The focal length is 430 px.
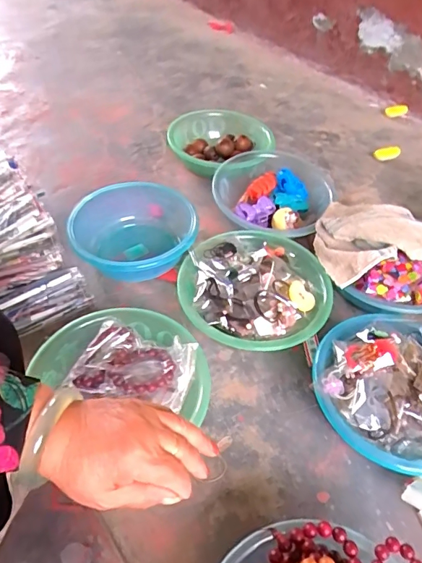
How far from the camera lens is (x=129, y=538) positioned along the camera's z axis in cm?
52.3

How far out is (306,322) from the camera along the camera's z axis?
64.9 cm

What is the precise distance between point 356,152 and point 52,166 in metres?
0.737

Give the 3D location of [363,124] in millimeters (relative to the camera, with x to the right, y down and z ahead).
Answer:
(421, -433, 1194)

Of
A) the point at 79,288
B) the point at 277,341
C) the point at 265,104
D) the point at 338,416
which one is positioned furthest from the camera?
the point at 265,104

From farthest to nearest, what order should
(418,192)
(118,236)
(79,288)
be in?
(418,192) → (118,236) → (79,288)

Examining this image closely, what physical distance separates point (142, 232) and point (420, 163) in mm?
689

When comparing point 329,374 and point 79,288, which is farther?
point 79,288

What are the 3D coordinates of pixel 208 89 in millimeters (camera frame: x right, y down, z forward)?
(-7, -544, 1229)

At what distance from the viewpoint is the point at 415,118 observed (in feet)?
3.856

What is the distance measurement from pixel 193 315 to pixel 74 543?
0.395 metres

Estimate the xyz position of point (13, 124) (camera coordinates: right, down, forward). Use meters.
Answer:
(-0.511, -0.406, 1.121)

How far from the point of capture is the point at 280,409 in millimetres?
620

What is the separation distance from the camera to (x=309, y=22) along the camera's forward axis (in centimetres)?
129.9

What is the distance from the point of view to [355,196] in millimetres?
972

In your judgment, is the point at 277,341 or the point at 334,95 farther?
the point at 334,95

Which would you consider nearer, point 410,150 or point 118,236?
point 118,236

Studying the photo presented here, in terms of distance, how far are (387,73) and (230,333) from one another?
95.9 centimetres

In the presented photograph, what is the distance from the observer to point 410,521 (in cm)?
53.0

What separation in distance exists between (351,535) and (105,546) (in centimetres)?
39.9

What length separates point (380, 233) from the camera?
0.682 metres

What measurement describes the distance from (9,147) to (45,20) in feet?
2.051

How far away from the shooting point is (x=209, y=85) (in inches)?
49.00
